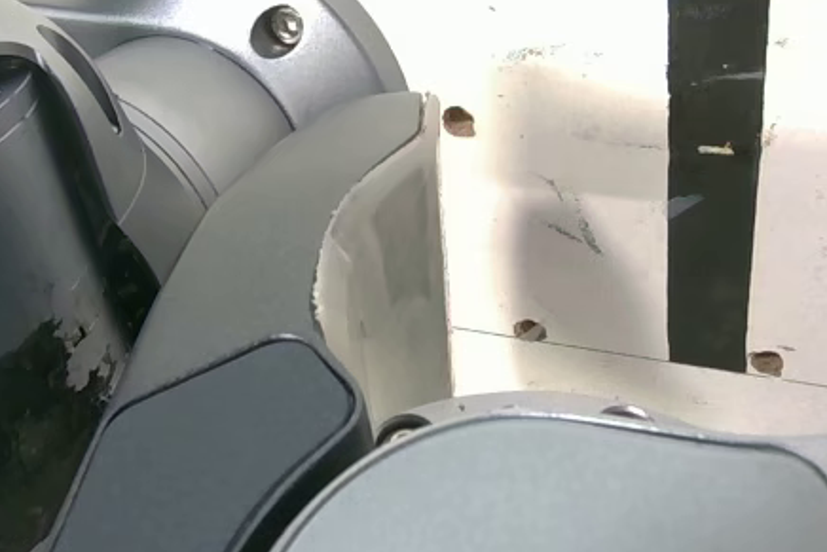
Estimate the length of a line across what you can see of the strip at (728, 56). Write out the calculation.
Physical size ≈ 2.1 cm
Edges: (667, 53), (766, 58)
Size in pixels = √((766 - 667)² + (58 - 53)²) = 99 px
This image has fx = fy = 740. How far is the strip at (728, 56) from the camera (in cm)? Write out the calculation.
Distance = focal length × physical size / size in pixels = 740 × 2.1 / 99 = 15.7 cm
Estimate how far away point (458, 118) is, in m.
0.196
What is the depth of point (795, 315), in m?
0.189
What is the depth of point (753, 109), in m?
0.166
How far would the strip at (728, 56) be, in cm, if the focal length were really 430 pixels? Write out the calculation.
Distance = focal length × physical size / size in pixels = 430 × 2.1 / 99 = 9.1 cm
